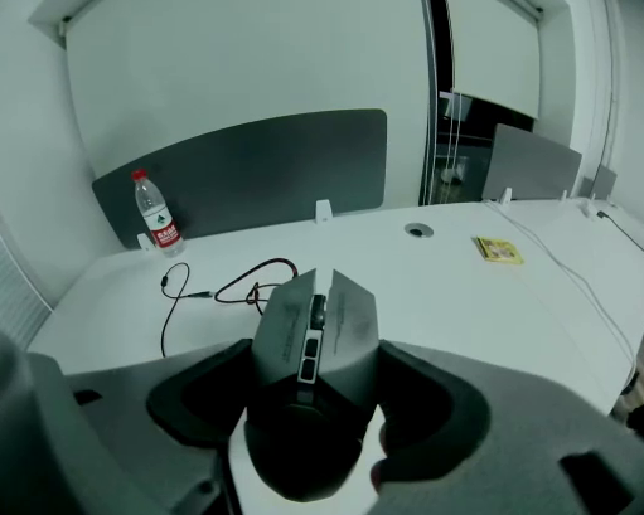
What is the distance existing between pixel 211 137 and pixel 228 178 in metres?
0.09

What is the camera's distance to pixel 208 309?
278 millimetres

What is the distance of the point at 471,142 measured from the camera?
0.61m

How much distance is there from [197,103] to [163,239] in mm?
391

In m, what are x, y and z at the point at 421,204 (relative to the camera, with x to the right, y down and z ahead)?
(0.392, -0.204, 0.687)

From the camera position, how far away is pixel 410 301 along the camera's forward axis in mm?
269

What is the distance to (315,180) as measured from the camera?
40.5cm

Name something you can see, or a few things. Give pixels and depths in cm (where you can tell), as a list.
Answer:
- grey computer mouse [316,328]: 10.2 cm
- water bottle [158,215]
- white desk [513,309]
- grey divider panel [274,164]: 36.9 cm
- yellow sticker [497,249]

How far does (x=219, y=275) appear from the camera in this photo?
342 mm

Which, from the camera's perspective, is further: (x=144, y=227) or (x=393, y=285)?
(x=144, y=227)

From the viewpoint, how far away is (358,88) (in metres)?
0.42

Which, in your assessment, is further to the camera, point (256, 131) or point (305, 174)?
point (305, 174)

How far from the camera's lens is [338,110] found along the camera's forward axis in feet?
1.04

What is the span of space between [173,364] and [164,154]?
0.46 m

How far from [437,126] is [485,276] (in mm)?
591

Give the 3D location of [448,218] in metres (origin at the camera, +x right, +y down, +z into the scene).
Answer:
(0.332, -0.100, 0.447)

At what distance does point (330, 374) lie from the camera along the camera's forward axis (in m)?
0.08

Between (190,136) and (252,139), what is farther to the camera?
(190,136)
